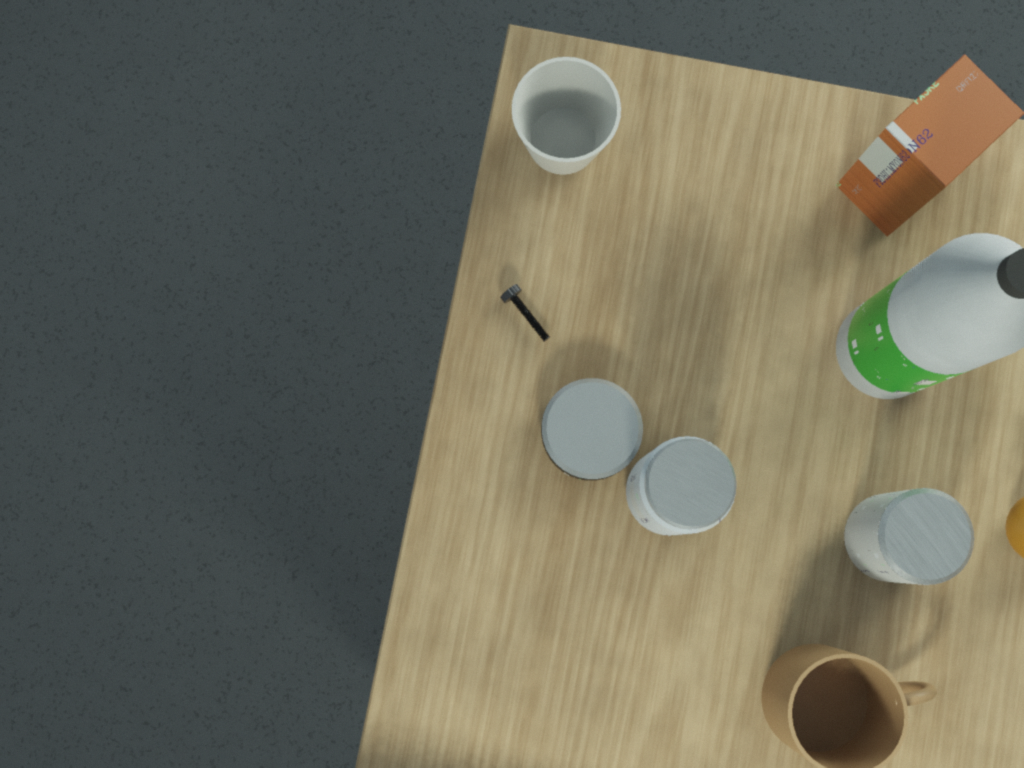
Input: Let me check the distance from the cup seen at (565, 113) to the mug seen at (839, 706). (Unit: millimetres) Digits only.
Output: 562
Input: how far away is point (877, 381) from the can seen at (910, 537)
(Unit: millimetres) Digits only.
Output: 138
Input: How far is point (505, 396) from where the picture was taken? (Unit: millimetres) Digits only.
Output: 1097
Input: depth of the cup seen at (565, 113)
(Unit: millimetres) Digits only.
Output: 1125
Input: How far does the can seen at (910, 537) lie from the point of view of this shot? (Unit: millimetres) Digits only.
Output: 970
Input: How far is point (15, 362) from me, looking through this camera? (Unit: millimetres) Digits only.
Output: 1993
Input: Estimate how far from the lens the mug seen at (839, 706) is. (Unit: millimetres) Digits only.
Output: 1057
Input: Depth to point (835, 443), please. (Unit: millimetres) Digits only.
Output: 1090
